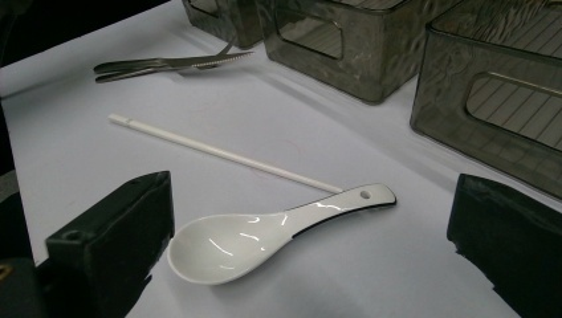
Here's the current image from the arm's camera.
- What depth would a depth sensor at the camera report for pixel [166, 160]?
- 237 mm
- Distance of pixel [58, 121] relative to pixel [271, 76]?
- 236 mm
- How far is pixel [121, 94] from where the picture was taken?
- 327 mm
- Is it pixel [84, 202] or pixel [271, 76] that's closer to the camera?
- pixel [84, 202]
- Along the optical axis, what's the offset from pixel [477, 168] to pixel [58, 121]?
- 131 mm
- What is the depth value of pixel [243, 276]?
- 161 mm
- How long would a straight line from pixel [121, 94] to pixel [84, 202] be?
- 152 mm
